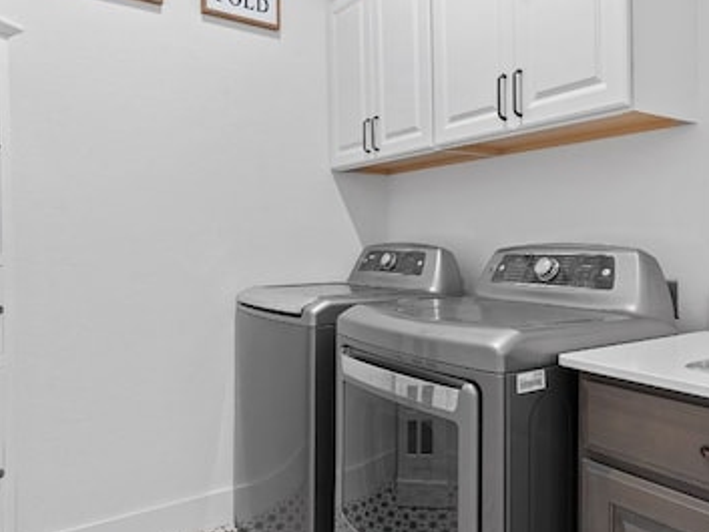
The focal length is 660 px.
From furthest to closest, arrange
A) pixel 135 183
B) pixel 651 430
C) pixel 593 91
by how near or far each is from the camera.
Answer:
pixel 135 183
pixel 593 91
pixel 651 430

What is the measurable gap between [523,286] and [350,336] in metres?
0.62

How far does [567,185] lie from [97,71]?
1.67 metres

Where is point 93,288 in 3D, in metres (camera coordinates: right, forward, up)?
(-0.90, 2.36, -0.07)

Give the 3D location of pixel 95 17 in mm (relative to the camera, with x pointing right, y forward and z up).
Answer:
(-894, 2336, 867)

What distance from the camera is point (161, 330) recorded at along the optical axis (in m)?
2.50

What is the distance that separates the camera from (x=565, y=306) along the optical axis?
185 centimetres

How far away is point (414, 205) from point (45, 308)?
1.48 m

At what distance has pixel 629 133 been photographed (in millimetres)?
1946

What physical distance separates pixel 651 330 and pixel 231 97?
179 centimetres

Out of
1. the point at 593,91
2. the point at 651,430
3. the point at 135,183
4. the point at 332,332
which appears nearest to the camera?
the point at 651,430

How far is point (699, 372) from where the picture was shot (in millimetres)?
1188

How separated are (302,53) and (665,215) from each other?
1639mm

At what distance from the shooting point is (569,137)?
205cm

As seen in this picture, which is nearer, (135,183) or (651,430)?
(651,430)

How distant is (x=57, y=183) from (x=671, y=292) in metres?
1.98

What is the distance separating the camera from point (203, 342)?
102 inches

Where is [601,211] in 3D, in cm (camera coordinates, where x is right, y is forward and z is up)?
(79, 205, 17)

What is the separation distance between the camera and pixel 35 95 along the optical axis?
87.8 inches

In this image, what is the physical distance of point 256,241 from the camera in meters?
2.69

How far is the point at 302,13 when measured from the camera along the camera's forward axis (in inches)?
110

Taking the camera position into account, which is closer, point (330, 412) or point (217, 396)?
point (330, 412)

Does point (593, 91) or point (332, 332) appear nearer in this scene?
point (593, 91)
